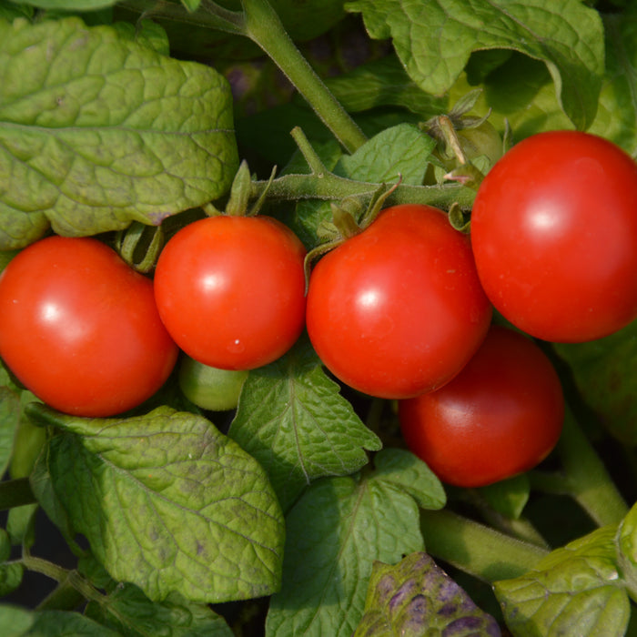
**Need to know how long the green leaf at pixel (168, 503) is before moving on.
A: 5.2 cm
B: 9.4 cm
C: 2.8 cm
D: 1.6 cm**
A: 5.2 cm

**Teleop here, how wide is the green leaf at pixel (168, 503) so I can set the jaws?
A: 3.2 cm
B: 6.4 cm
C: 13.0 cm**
A: 3.2 cm

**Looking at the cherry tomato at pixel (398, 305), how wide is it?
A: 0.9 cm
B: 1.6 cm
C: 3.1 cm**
C: 3.1 cm

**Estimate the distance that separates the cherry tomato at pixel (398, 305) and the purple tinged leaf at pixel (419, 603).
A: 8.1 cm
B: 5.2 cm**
B: 5.2 cm

